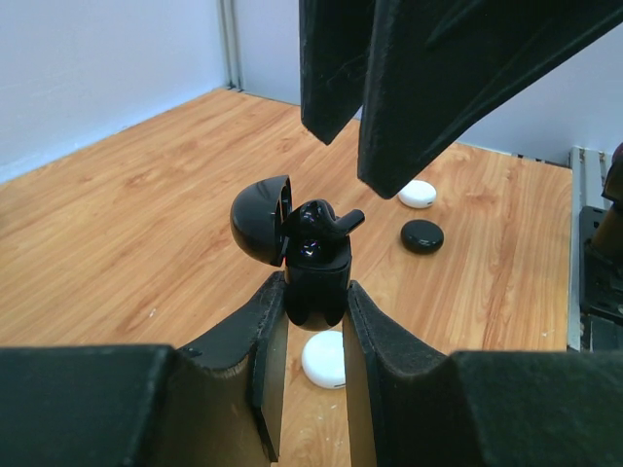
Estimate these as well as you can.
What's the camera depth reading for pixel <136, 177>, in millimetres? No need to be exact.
545
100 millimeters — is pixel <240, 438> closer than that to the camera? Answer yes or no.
Yes
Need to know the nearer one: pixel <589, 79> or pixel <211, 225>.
pixel <211, 225>
